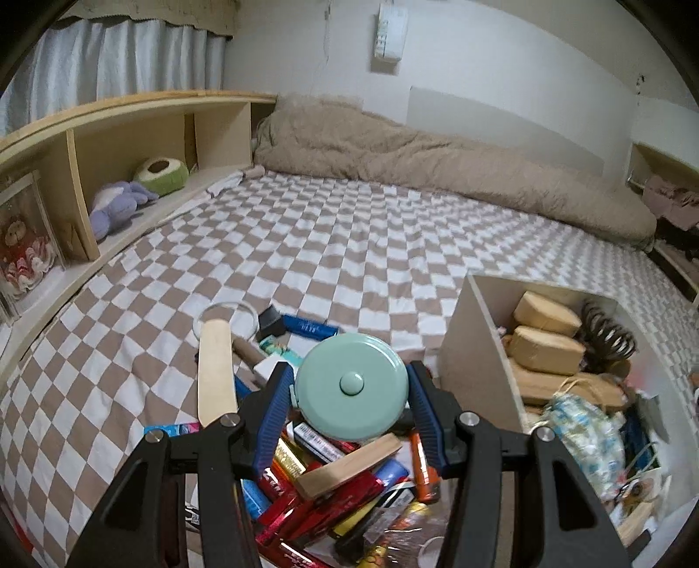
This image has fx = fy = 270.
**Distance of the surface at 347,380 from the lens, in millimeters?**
Depth: 103 millimeters.

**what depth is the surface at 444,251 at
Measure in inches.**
Its depth is about 19.9 inches.

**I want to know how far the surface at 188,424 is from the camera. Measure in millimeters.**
About 182 millimeters from the camera.

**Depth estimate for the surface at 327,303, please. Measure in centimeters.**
About 36.1 centimeters from the camera.

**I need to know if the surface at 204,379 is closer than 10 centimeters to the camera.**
No

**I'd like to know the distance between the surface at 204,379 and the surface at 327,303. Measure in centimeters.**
Roughly 19.4 centimeters in a straight line.

